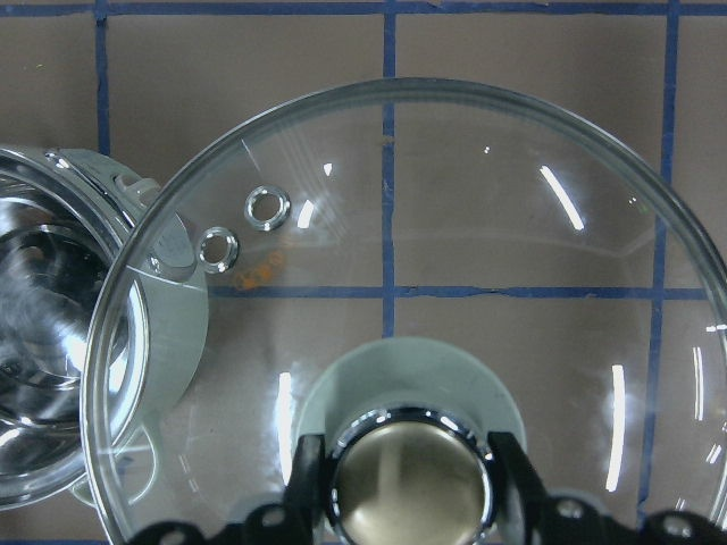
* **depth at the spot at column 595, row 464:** 0.467 meters.
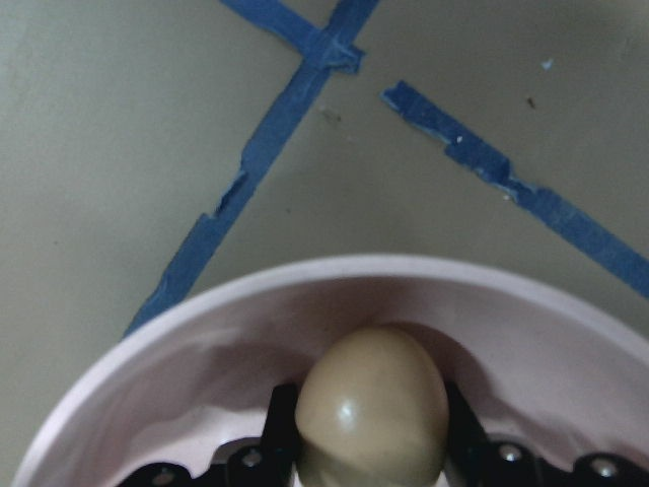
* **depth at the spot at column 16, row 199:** 0.147 meters.
